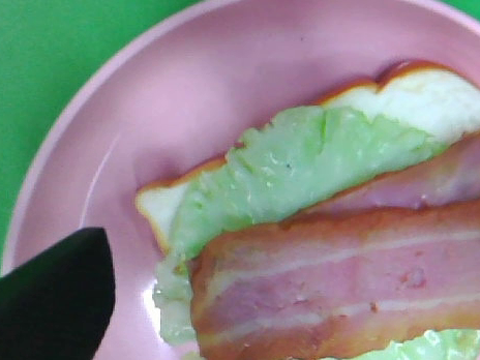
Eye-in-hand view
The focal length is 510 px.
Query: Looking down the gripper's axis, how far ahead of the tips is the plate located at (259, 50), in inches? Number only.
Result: 3.2
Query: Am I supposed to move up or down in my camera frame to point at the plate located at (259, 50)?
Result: up
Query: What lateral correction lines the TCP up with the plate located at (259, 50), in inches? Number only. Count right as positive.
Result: -0.8
